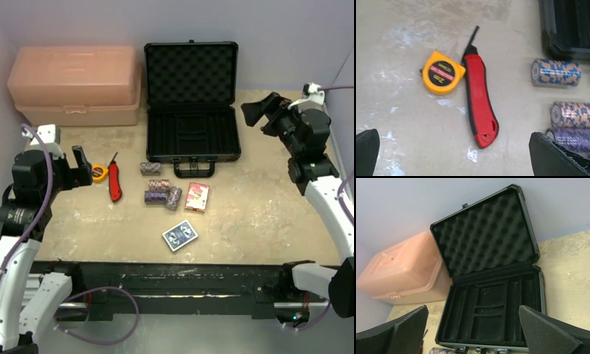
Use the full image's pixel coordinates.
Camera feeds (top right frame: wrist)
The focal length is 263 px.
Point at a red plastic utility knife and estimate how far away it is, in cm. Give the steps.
Location: (479, 100)
Opposite edges: (468, 45), (488, 145)
Size in the image = sqrt((488 - 468)^2 + (145 - 45)^2) = 102 px
Physical size ≈ 16.1 cm
Distance from the camera = focal length * physical size / size in the image = 263 * 16.1 / 102 = 41.5 cm
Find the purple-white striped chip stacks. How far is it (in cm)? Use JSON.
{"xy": [577, 139], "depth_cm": 37.3}
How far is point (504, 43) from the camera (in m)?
0.437
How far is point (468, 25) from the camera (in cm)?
43.6
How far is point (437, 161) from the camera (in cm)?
37.5
